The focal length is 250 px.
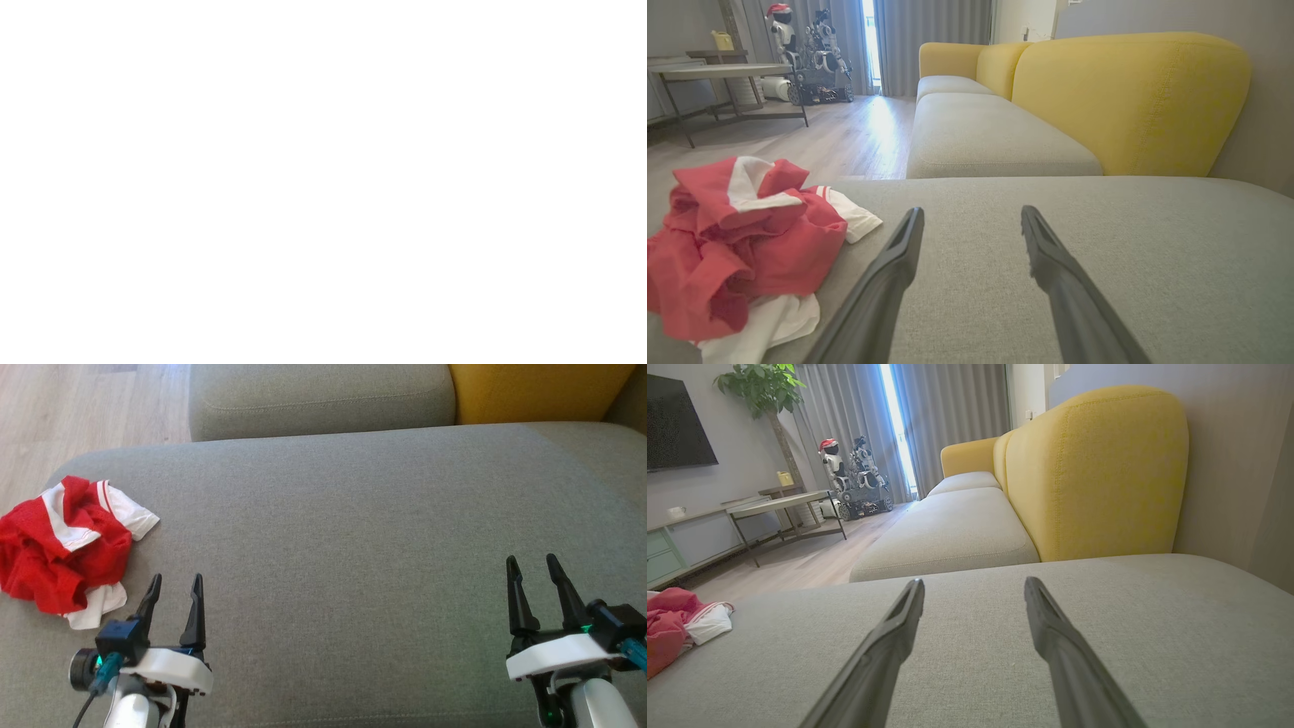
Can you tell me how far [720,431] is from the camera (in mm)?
2327

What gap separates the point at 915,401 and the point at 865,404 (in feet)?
2.293

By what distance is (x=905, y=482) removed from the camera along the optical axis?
375.4cm

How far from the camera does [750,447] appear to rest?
265.2cm

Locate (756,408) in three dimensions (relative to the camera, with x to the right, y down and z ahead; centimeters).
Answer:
(-236.8, -175.4, 262.6)

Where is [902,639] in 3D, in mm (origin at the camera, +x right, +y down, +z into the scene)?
(-22, 23, 80)

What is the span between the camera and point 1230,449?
1.415 feet

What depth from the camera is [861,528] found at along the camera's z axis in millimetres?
2664

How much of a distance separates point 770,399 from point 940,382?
6.569 ft

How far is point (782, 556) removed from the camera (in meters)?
2.163

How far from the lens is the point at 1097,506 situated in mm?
553

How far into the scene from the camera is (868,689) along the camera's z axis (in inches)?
2.43

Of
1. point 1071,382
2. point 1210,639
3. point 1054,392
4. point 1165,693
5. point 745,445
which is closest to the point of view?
point 1165,693

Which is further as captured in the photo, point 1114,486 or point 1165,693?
point 1114,486

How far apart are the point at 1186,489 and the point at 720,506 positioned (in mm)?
3170

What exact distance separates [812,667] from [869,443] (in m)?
3.917

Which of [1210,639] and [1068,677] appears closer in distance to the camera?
[1068,677]

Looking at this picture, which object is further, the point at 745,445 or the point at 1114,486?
the point at 745,445

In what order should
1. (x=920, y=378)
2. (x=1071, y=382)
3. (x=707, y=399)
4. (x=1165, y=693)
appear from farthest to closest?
1. (x=920, y=378)
2. (x=707, y=399)
3. (x=1071, y=382)
4. (x=1165, y=693)

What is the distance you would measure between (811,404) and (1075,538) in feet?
13.781

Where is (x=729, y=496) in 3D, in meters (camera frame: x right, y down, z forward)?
(-2.403, -0.692, 2.384)

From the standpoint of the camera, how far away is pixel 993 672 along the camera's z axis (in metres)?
0.255

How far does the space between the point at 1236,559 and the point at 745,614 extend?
0.953 m
